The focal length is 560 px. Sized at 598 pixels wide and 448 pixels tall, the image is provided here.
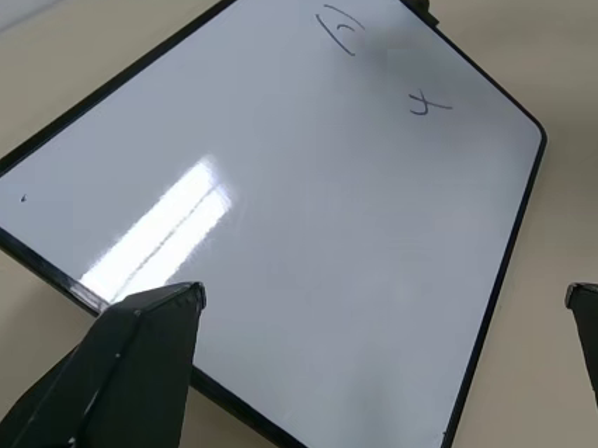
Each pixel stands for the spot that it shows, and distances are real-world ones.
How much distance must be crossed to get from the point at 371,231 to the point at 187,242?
86 mm

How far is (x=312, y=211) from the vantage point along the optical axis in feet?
0.791

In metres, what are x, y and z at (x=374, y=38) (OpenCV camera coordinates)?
(0.044, -0.107, 0.320)

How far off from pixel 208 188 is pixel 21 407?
6.38 inches

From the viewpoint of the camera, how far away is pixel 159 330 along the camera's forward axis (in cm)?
8.2

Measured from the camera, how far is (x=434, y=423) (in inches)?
8.51

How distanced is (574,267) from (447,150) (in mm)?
93

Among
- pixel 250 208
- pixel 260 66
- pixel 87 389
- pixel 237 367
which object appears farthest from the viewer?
pixel 260 66

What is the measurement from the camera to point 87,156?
0.675 feet

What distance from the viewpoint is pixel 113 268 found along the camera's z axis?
190mm

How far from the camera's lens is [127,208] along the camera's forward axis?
0.667ft

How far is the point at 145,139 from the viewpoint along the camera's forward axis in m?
0.220

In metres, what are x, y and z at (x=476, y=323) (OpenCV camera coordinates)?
(0.084, 0.047, 0.252)

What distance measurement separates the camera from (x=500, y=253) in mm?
284

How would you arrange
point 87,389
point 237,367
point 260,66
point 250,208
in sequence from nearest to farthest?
point 87,389 < point 237,367 < point 250,208 < point 260,66

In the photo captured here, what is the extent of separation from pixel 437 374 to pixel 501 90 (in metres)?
0.214

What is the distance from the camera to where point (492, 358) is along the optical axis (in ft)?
0.815

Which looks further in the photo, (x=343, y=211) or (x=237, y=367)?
(x=343, y=211)

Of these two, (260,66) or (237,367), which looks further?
(260,66)

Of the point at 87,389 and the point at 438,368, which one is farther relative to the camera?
the point at 438,368

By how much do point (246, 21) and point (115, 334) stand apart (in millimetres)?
232

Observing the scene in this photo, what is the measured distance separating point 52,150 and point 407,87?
193 millimetres

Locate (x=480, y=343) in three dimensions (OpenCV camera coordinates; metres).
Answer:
(0.085, 0.056, 0.248)
